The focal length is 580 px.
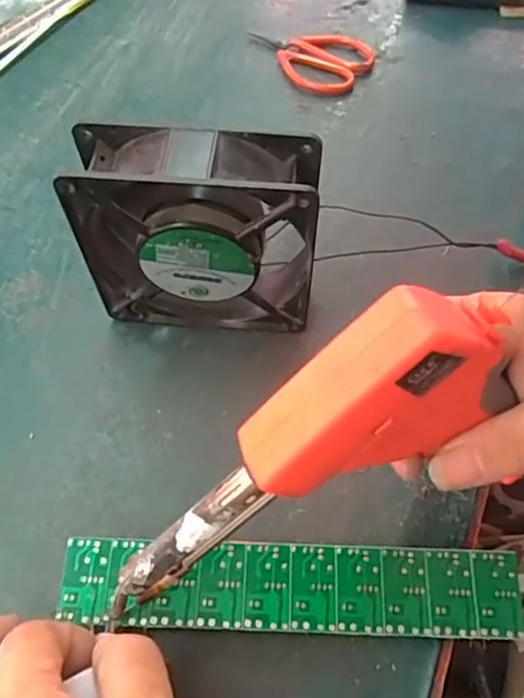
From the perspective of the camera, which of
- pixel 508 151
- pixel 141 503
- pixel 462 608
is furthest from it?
pixel 508 151

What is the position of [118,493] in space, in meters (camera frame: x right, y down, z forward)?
(-0.073, 0.074, 0.302)

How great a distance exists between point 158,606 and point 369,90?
1.372 ft

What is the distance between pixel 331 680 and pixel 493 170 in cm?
36.0

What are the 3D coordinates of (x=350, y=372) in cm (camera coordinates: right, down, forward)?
(2.8, 0.7, 18.1)

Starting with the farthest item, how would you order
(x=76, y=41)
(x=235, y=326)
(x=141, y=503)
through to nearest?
(x=76, y=41) → (x=235, y=326) → (x=141, y=503)

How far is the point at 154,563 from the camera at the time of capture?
22.7 cm

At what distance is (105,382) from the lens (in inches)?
13.32

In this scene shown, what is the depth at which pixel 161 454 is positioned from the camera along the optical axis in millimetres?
315

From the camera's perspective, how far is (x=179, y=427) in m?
0.323

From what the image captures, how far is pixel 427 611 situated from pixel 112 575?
14.1 cm

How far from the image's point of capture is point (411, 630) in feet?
0.837

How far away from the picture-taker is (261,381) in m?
0.337

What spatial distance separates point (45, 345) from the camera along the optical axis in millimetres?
349

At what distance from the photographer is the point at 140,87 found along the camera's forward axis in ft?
1.593

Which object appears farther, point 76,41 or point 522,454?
point 76,41

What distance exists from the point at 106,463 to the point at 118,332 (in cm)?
8.4

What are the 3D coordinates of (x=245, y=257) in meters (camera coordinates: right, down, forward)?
(-0.008, -0.047, 0.293)

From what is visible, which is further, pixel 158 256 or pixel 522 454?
pixel 158 256

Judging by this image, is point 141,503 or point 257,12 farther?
point 257,12

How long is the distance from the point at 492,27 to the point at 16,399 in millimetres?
521

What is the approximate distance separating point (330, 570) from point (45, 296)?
9.34 inches

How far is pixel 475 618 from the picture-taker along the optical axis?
0.843ft
